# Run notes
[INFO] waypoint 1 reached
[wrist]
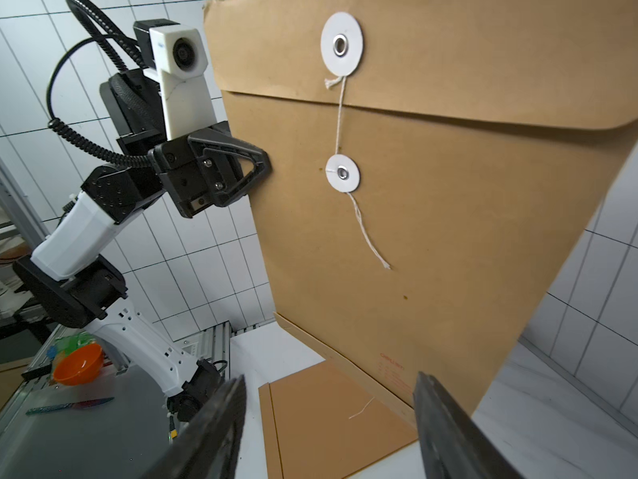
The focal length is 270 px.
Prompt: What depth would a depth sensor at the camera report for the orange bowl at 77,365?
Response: about 758 mm

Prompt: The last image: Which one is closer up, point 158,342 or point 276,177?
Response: point 276,177

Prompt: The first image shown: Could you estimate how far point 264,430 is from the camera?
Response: about 573 mm

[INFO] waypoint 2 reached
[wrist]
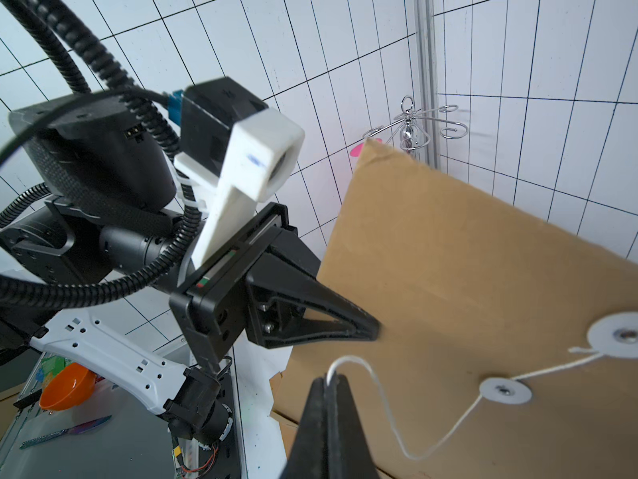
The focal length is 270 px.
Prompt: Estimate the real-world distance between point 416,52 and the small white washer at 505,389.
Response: about 739 mm

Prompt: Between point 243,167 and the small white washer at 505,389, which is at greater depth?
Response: the small white washer at 505,389

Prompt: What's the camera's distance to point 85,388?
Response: about 674 mm

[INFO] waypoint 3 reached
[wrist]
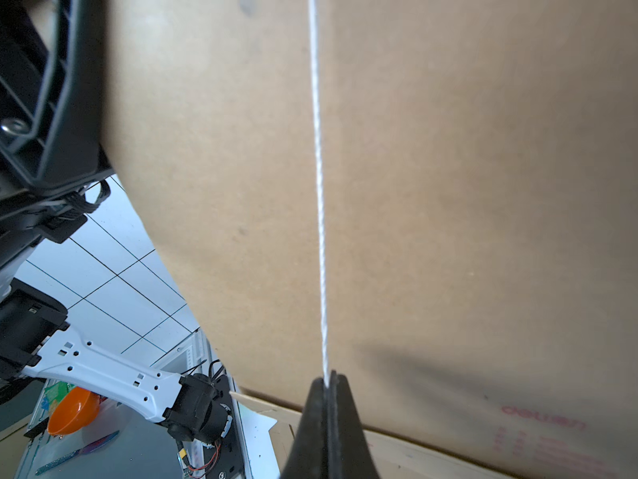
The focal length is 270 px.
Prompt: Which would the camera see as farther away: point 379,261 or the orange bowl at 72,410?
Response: the orange bowl at 72,410

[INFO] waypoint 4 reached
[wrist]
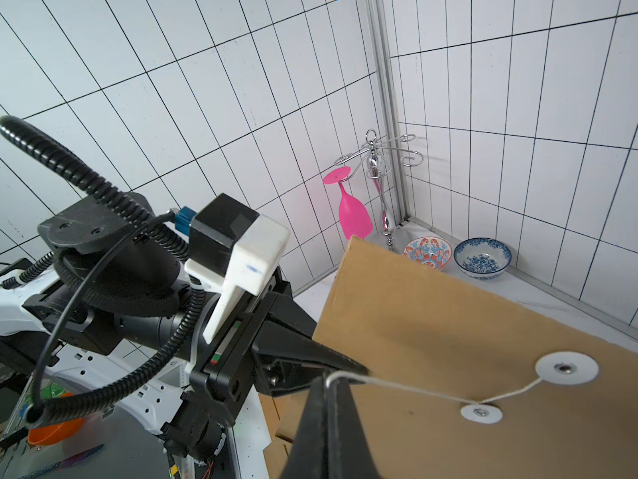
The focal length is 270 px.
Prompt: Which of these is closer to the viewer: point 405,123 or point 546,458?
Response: point 546,458

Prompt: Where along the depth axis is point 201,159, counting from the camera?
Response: about 621 mm

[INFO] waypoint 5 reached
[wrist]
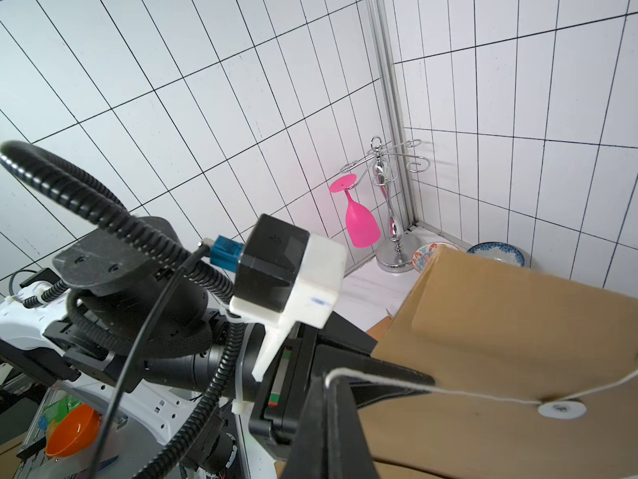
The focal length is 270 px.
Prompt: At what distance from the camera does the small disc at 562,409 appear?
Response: about 159 mm

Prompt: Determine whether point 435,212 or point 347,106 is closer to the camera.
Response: point 347,106

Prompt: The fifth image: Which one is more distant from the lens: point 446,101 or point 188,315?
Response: point 446,101

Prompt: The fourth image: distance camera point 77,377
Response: about 399 mm

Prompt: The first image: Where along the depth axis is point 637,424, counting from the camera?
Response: about 462 mm

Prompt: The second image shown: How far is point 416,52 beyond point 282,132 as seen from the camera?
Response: about 539 mm

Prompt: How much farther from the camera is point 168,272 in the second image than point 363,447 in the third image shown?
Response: 122 mm

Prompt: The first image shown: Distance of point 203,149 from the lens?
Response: about 242 mm

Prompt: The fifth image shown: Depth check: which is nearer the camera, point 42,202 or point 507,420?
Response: point 507,420

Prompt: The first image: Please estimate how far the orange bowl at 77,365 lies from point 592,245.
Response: about 1236 mm

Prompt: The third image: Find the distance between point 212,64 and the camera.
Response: about 73 mm

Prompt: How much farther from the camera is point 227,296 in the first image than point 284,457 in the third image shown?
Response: 382 mm

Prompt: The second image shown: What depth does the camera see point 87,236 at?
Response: about 210 mm

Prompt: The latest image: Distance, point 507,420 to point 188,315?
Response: about 225 mm

